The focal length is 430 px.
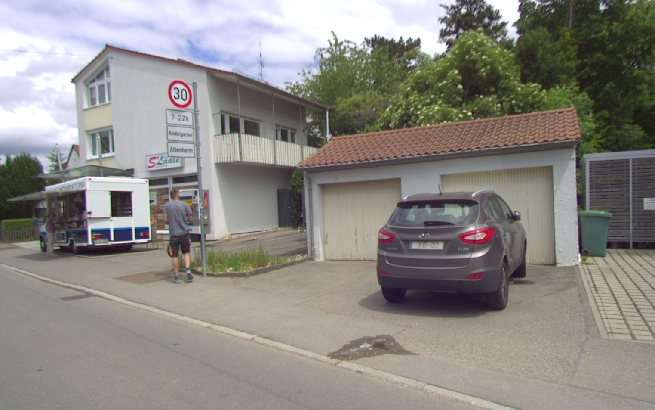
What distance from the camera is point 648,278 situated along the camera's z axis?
7212 mm

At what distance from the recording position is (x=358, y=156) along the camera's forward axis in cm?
1108

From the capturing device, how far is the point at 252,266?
10006mm

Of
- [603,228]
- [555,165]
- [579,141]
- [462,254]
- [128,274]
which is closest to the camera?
[462,254]

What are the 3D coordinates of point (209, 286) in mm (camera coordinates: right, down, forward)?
(-2422, 1628, 8830)

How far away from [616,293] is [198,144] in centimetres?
824

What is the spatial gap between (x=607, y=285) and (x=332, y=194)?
6726 mm

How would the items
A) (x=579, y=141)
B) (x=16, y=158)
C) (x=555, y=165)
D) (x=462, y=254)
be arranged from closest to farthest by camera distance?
(x=462, y=254) → (x=579, y=141) → (x=555, y=165) → (x=16, y=158)

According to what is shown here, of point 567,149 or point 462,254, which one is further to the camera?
point 567,149

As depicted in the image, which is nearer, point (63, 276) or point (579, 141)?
point (579, 141)

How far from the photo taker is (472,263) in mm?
5417

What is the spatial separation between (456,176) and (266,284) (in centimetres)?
499

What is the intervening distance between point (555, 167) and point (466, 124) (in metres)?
3.10

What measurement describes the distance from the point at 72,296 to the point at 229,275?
3.19 meters

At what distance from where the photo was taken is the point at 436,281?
554cm

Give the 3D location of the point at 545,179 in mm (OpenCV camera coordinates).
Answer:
(4706, -526, 9125)

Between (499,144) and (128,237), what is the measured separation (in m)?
13.6

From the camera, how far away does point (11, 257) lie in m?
18.5

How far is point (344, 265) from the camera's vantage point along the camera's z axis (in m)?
10.6

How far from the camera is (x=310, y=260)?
11660 mm

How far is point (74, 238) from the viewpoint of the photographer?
16308 millimetres

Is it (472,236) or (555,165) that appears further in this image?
(555,165)

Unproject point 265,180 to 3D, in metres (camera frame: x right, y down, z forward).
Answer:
(-3.32, -1.26, 23.15)
